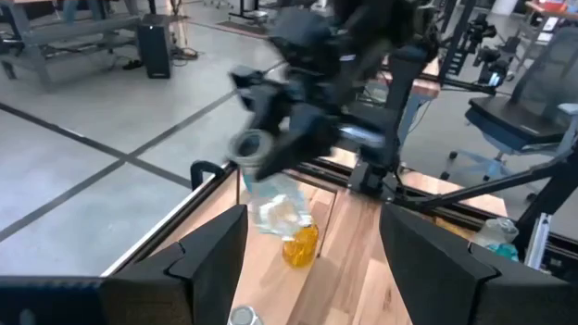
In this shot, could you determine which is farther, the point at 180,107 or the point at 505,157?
the point at 180,107

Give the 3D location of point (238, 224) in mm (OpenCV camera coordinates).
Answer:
(-15, 19, 90)

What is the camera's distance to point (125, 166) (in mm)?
2168

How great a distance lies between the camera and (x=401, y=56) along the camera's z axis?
563 mm

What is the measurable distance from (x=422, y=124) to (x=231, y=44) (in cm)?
329.4

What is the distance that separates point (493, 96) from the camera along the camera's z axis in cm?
232.6

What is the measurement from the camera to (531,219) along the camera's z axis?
664 mm

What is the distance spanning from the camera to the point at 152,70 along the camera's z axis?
136.22 inches

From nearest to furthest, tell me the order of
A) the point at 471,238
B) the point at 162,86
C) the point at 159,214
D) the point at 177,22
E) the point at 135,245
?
the point at 135,245 < the point at 471,238 < the point at 159,214 < the point at 162,86 < the point at 177,22

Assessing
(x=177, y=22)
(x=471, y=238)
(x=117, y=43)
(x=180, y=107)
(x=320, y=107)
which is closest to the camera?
(x=320, y=107)

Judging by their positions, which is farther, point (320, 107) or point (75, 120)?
point (75, 120)

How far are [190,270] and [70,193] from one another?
90.06 inches

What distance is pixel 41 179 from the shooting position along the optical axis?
1968 millimetres

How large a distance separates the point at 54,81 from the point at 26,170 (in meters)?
1.615

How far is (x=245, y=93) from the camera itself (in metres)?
0.316

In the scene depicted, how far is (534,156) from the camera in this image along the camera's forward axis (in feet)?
8.437

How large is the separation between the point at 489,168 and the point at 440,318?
2.720 meters

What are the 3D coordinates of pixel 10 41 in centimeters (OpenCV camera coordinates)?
(-282.1, -123.0, 305.0)

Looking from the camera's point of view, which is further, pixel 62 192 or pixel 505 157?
pixel 505 157

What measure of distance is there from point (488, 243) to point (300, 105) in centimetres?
59.6

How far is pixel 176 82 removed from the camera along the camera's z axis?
3.446 metres

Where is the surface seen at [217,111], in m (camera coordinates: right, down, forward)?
(-0.712, -0.506, 2.989)

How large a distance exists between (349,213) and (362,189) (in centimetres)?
9.0
